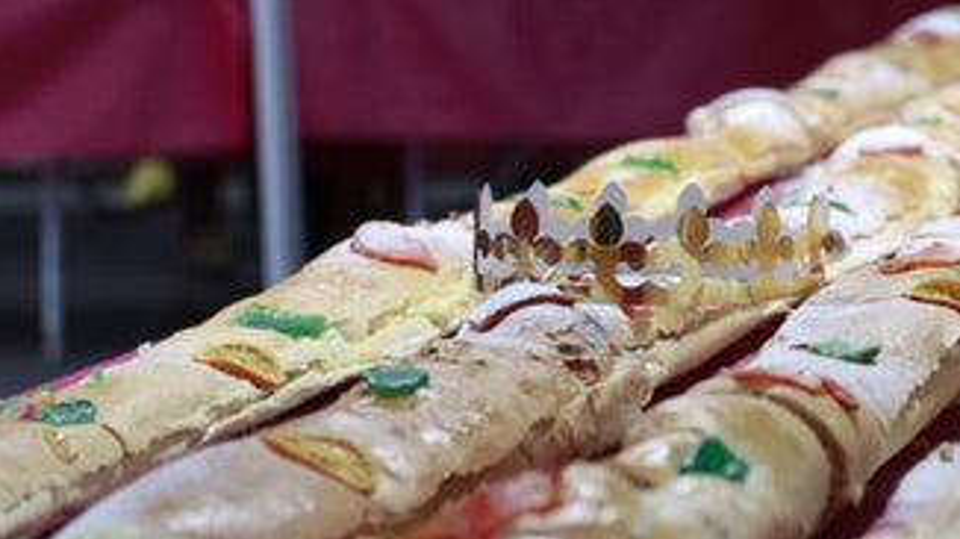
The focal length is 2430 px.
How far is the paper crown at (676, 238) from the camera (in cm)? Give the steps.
Opposite edges: (473, 236), (830, 248)
Physical size ≈ 26.7 cm
Apparent size = √((830 - 473)² + (248 - 236)²) = 357 px
Distance = focal length × physical size / apparent size = 2430 × 26.7 / 357 = 181.7 cm
